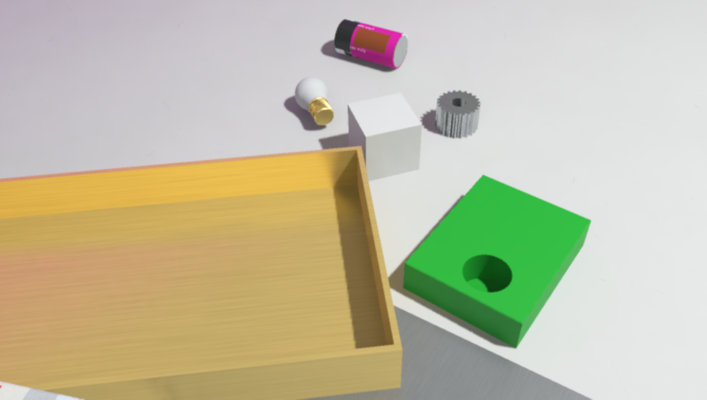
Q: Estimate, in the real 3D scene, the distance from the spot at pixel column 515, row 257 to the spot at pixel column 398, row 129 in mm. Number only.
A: 104
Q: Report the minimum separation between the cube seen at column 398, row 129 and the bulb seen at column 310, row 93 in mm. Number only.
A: 23
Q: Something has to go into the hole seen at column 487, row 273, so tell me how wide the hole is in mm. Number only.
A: 24
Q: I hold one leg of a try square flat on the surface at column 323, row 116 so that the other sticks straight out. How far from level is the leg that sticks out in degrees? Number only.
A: 0
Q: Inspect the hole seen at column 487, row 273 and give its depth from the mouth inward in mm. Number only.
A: 19
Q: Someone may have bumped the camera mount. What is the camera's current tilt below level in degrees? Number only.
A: 43
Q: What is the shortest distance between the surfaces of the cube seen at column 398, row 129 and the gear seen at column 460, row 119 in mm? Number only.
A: 26
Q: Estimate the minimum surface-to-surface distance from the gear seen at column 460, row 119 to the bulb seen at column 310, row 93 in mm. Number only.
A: 67
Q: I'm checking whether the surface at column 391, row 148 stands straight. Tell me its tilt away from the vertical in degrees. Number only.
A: 0
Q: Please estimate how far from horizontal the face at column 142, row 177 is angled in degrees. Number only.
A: 90
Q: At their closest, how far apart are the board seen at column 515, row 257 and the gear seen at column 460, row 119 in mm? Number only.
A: 58
